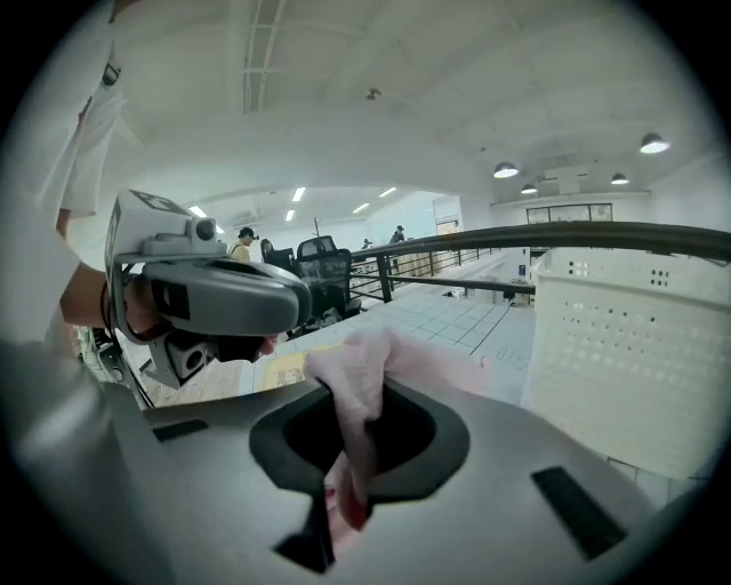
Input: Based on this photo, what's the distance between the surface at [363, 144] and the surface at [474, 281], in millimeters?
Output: 3163 mm
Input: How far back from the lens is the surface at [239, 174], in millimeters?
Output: 1699 mm
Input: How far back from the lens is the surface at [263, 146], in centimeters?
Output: 176 cm
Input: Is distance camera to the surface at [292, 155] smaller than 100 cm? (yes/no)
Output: no
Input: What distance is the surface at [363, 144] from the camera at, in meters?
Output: 2.52 m
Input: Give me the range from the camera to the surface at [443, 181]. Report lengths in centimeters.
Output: 366 cm
